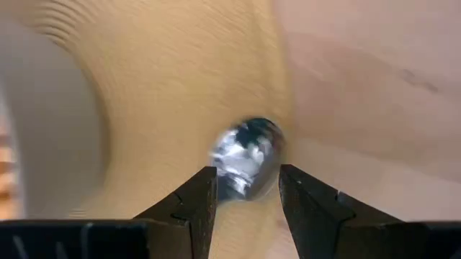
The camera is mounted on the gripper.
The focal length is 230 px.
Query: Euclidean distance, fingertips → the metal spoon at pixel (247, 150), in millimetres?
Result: 13 mm
